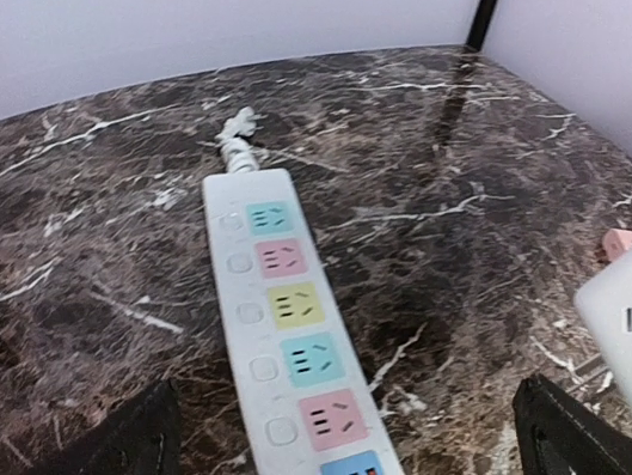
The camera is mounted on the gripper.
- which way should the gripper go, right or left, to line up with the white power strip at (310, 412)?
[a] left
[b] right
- [a]
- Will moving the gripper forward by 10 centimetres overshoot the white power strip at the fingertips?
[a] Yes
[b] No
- [a]
